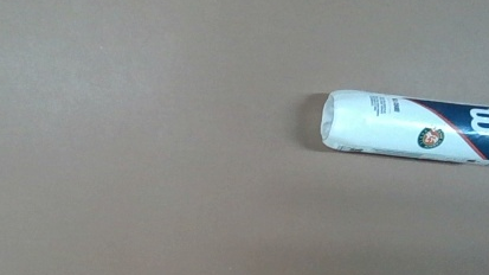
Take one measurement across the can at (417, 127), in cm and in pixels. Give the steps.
Actual size ≈ 7.3 cm
Endpoints: (414, 158), (421, 98)
Size in pixels = sqrt((421 - 414)^2 + (158 - 98)^2) = 60 px
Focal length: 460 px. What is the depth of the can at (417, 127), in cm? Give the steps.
Distance = focal length * actual size / size in pixels = 460 * 7.3 / 60 = 56.0 cm
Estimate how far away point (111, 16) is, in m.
0.600
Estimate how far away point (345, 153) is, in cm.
62.1
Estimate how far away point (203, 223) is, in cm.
64.1
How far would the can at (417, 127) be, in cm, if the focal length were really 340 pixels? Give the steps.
Distance = focal length * actual size / size in pixels = 340 * 7.3 / 60 = 41.4 cm
